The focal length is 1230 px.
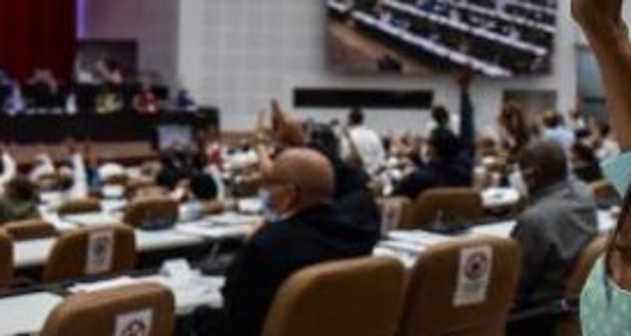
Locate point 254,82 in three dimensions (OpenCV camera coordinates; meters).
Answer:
(-0.88, -1.22, 17.45)

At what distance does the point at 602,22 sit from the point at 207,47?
15574 mm

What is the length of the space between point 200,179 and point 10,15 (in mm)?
11823

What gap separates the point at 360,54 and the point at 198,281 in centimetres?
1362

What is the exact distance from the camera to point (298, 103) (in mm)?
17758

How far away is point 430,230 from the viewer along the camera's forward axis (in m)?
5.52

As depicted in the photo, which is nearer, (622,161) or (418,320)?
(622,161)

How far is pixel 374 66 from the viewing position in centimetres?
1781

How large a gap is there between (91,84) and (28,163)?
241 centimetres

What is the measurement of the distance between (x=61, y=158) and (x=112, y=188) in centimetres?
558

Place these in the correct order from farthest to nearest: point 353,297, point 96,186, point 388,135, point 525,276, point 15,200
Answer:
point 388,135 → point 96,186 → point 15,200 → point 525,276 → point 353,297

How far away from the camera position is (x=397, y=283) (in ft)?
11.8

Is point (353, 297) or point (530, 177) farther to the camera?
point (530, 177)

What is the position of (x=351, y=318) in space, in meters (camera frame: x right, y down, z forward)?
(0.10, 0.43, 3.51)

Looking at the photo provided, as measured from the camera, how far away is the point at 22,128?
50.4 feet

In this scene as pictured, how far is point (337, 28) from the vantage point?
1762cm

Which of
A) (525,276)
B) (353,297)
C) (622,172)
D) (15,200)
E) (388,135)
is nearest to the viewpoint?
(622,172)

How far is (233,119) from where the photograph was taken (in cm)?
1736

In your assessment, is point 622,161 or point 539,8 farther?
point 539,8

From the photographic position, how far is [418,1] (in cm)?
1794

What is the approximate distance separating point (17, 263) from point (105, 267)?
0.47 metres

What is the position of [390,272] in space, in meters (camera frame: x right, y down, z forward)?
(0.22, 0.30, 3.52)

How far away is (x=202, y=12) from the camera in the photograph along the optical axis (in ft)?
56.1
